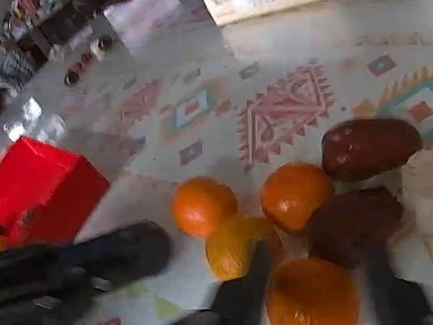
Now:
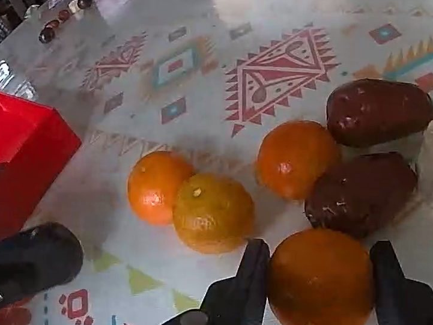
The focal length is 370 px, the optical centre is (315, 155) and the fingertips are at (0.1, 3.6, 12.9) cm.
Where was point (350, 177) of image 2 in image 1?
[340, 213]
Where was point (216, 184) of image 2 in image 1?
[230, 220]
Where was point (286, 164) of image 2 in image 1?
[286, 203]
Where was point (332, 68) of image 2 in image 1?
[331, 105]
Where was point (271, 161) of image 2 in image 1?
[274, 200]
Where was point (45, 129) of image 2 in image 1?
[75, 174]
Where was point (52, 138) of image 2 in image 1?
[81, 183]
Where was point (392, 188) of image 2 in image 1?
[379, 220]
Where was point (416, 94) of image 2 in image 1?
[403, 129]
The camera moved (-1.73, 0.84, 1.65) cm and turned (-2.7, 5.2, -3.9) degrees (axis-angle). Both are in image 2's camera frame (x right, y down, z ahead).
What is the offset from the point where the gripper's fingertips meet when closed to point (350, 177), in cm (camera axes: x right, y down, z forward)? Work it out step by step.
Match in image 1: (340, 213)
Lens distortion: small
Without the rotation = (340, 213) rotated by (2.7, -5.2, 3.9) degrees = (303, 196)
Shift in x = 303 - 350 = -47 px
Pixels from centre = 303 - 315 = -12 px
Depth = (focal length * move right - pixels from centre * move ahead) / shift = (370 * (-1.73) - (-12) * 1.65) / (-47) = (-640.1 - (-19.8)) / (-47) = -620.3 / (-47) = 13.2 cm
Right of the camera = (x - centre x) * depth / focal length = (350 - 315) * 13.2 / 370 = 1.2 cm
Down from the camera = (y - centre y) * depth / focal length = (177 - 155) * 13.2 / 370 = 0.8 cm
From the fingertips = (right, down, depth) - fingertips = (1.2, 0.8, 13.2) - (0.1, 3.6, 12.9) = (1.1, -2.8, 0.3) cm
Would the fingertips close on that exact spot? no
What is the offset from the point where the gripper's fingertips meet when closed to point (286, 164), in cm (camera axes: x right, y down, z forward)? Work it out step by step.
Match in image 1: (286, 203)
Lens distortion: small
Without the rotation = (286, 203) rotated by (2.7, -5.2, 3.9) degrees = (249, 183)
Shift in x = 249 - 286 = -37 px
Pixels from centre = 249 - 315 = -66 px
Depth = (focal length * move right - pixels from centre * move ahead) / shift = (370 * (-1.73) - (-66) * 1.65) / (-37) = (-640.1 - (-108.9)) / (-37) = -531.2 / (-37) = 14.4 cm
Right of the camera = (x - centre x) * depth / focal length = (286 - 315) * 14.4 / 370 = -1.1 cm
Down from the camera = (y - centre y) * depth / focal length = (164 - 155) * 14.4 / 370 = 0.4 cm
From the fingertips = (right, down, depth) - fingertips = (-1.1, 0.4, 14.4) - (0.1, 3.6, 12.9) = (-1.2, -3.2, 1.5) cm
Would the fingertips close on that exact spot? no
